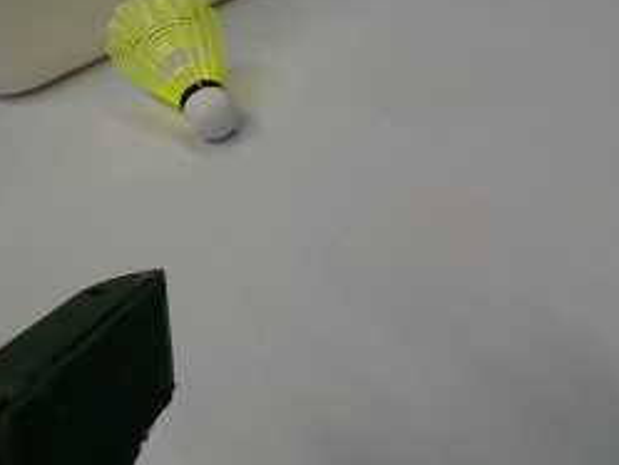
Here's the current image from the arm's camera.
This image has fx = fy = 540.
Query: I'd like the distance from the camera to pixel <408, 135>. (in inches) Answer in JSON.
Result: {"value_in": 10.6}
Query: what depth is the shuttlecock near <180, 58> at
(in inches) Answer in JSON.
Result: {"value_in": 11.6}
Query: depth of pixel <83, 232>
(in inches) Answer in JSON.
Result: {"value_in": 10.5}
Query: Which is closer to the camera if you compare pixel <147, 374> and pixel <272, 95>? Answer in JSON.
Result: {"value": "pixel <147, 374>"}
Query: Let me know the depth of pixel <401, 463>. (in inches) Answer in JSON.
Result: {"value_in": 6.1}
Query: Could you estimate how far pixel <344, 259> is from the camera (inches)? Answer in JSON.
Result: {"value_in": 8.6}
